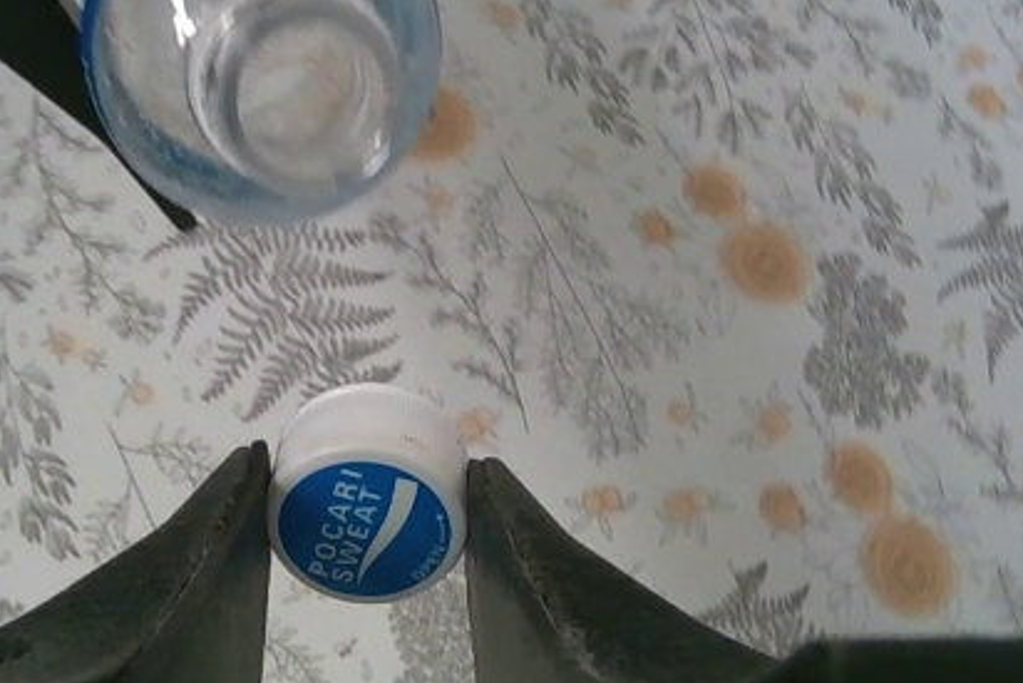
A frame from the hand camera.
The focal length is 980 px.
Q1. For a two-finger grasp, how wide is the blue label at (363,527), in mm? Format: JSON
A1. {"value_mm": 24}

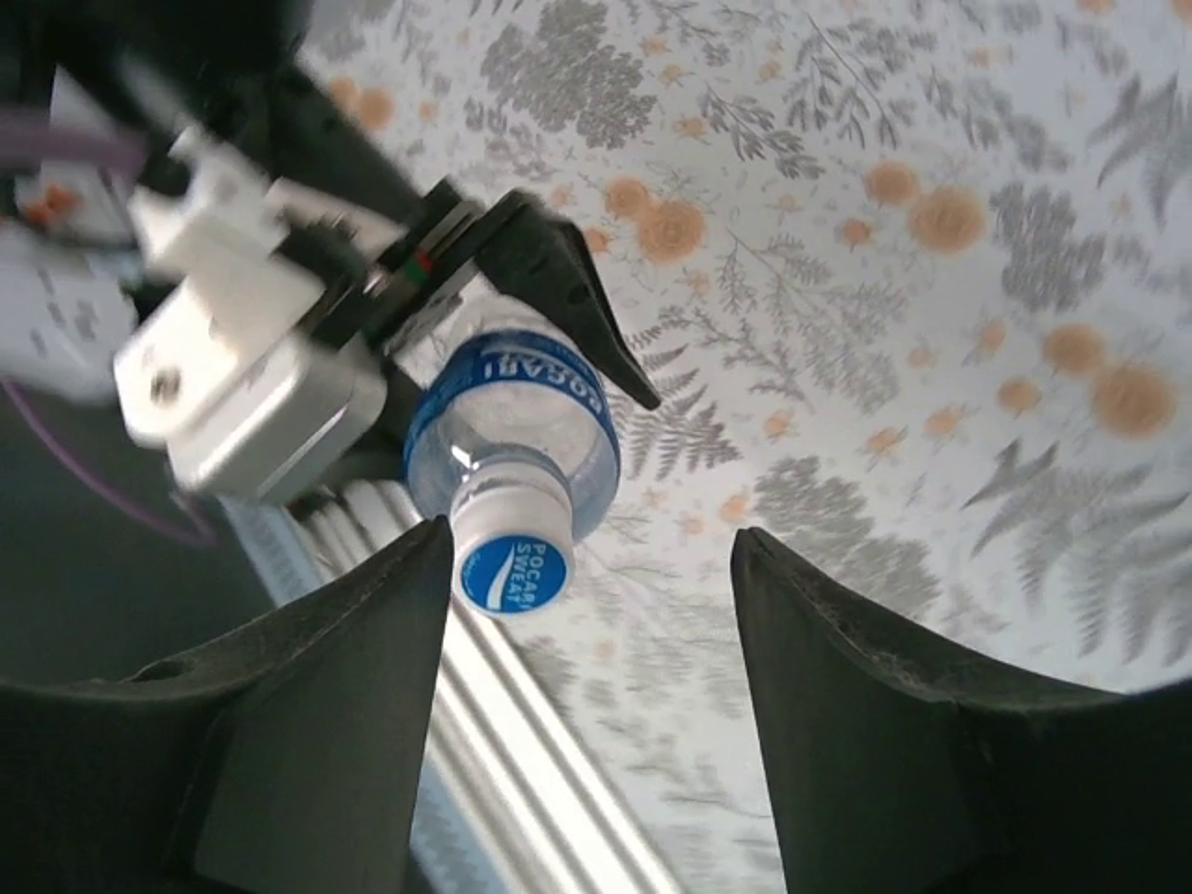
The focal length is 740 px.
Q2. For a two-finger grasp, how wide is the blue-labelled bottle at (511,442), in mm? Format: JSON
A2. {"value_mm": 62}

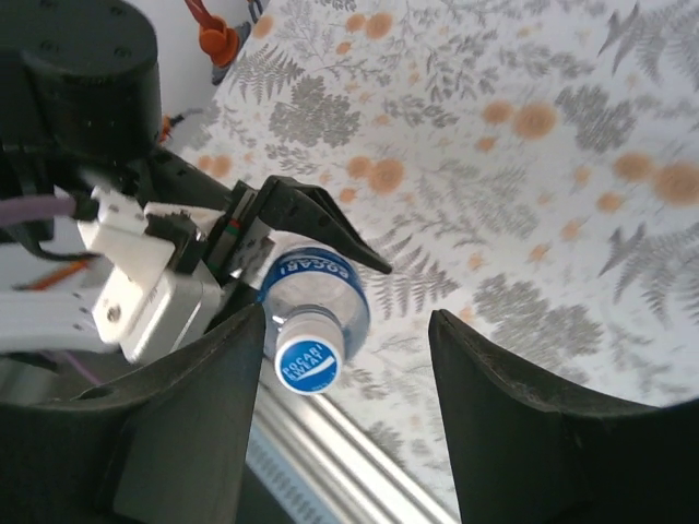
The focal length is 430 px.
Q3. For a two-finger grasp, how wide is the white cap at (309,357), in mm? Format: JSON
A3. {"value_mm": 28}

